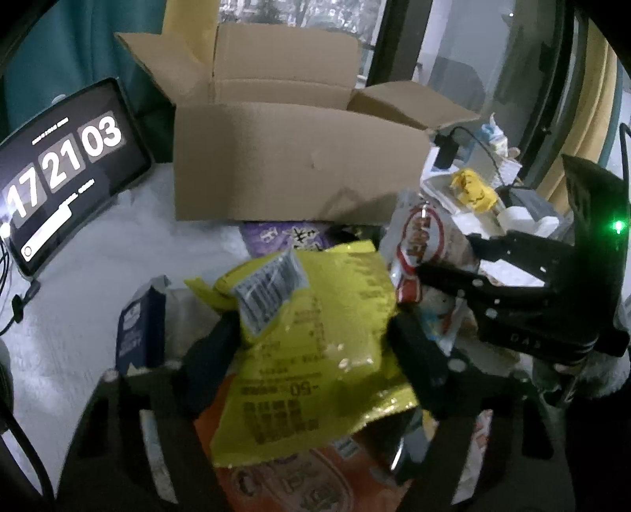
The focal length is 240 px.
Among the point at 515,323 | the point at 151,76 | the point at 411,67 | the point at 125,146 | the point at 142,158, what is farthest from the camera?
the point at 411,67

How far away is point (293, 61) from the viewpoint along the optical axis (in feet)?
1.040

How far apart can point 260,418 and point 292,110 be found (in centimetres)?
21.0

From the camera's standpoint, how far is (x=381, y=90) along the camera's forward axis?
0.338 metres

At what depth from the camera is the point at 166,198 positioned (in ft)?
0.843

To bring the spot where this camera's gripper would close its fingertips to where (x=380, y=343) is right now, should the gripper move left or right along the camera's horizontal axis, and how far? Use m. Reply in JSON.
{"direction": "right", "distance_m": 0.026}

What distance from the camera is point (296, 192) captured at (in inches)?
8.52

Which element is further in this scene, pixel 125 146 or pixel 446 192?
pixel 446 192

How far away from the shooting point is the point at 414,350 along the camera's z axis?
7.4cm

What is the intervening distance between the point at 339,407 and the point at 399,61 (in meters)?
0.529

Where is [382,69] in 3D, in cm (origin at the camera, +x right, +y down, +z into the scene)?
(13.9, -37.3, 36.7)

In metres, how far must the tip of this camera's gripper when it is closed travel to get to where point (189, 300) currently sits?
0.088

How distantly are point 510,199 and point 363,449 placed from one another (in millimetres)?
500

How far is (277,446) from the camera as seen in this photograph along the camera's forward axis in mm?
64

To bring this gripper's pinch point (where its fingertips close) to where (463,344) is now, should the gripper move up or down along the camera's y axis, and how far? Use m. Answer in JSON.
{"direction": "down", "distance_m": 0.049}

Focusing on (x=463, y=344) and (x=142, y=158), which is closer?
(x=463, y=344)

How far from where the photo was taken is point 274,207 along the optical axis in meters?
0.218

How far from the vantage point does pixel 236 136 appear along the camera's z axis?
6.95 inches

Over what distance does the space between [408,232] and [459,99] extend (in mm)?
1784

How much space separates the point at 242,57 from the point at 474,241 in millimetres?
424

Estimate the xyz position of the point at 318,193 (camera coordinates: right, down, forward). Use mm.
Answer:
(5, -58, 223)

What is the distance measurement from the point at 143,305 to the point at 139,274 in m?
0.068

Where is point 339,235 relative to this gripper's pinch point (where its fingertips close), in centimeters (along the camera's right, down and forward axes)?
(2.6, -5.4, 10.7)

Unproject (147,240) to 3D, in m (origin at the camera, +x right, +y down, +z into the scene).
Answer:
(-0.173, -0.015, 0.210)

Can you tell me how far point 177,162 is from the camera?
171mm

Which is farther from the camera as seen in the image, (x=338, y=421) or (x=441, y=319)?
(x=441, y=319)

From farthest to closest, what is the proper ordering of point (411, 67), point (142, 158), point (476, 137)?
point (476, 137), point (411, 67), point (142, 158)
